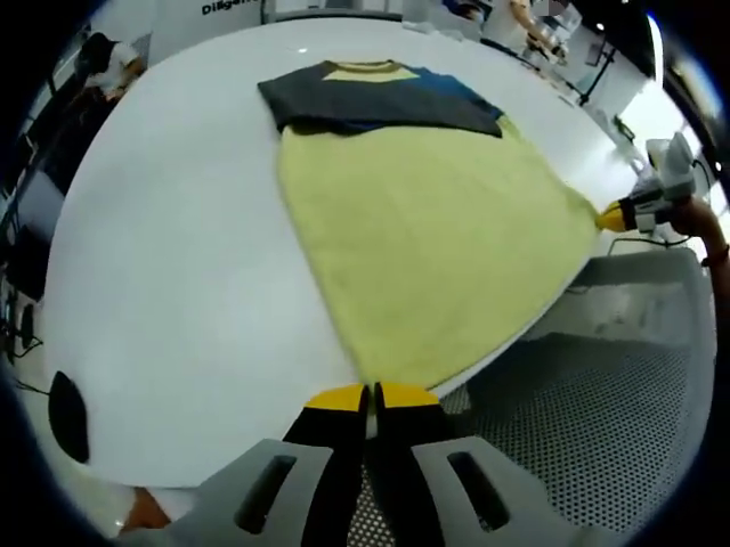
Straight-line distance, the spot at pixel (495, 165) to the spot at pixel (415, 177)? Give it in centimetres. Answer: 11.4
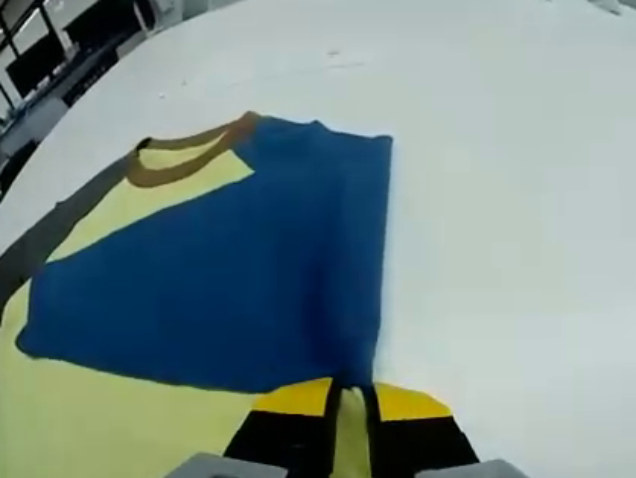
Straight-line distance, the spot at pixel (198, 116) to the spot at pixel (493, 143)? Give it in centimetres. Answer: 27.0
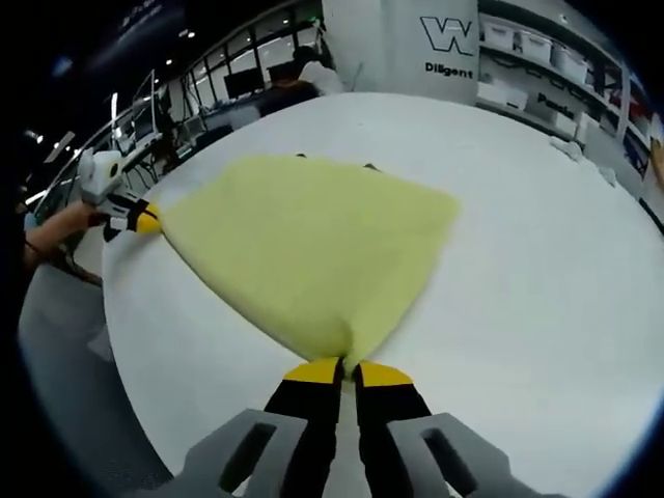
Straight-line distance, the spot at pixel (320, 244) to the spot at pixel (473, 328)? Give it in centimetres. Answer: 13.4
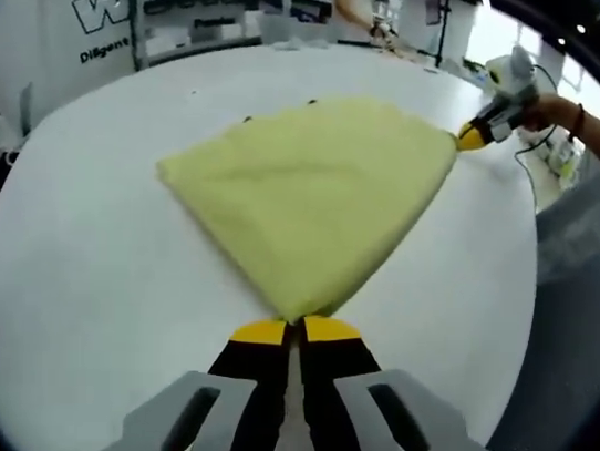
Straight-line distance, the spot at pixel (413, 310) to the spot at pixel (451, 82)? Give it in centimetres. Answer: 127.8
